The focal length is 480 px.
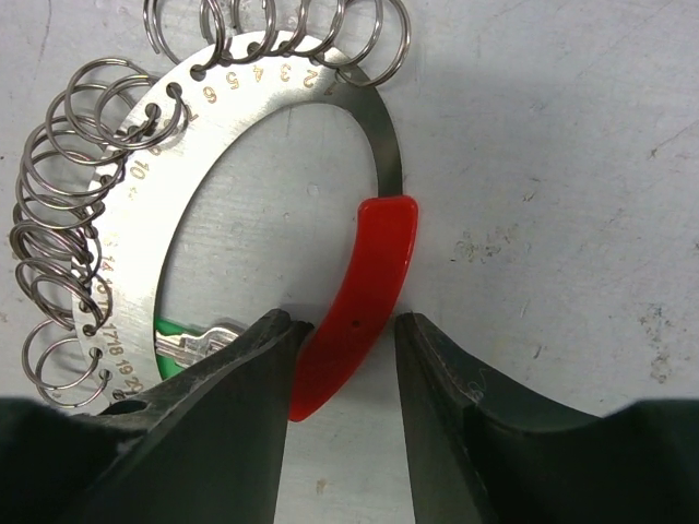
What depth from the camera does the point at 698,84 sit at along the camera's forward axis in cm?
12.5

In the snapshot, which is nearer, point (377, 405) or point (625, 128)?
point (625, 128)

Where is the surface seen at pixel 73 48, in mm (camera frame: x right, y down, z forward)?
(-74, -57, 126)

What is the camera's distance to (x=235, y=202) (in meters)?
0.139

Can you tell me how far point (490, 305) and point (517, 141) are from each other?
0.164 feet

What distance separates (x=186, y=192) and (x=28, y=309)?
0.067 meters

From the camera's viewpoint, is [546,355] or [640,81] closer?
[640,81]

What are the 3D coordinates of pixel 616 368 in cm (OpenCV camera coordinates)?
(8.8, 3.5, 15.4)

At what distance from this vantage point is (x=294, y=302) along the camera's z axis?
5.87 inches

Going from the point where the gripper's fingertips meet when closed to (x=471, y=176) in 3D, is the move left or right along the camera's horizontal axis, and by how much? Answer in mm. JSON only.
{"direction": "right", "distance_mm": 36}

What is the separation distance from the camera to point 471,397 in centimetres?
7.6

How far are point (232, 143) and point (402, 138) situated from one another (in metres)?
0.048

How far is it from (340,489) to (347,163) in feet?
0.387

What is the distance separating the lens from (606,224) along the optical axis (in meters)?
0.139

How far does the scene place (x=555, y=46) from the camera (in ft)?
0.405

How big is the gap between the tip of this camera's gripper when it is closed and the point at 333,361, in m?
0.014

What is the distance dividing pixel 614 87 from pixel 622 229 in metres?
0.041

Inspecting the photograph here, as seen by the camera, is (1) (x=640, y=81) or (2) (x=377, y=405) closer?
(1) (x=640, y=81)

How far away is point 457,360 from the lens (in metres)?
0.097

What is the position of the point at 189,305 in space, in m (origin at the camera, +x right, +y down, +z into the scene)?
(-0.051, 0.014, 0.150)

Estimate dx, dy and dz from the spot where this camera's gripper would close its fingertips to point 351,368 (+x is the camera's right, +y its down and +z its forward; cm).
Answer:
(0.2, 1.6, 0.2)

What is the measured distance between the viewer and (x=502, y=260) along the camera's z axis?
14.3 centimetres

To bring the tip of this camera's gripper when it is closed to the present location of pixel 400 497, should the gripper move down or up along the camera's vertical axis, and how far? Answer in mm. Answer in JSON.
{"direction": "down", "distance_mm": 69}

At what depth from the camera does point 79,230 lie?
5.62 inches

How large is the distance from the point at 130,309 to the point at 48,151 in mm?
52
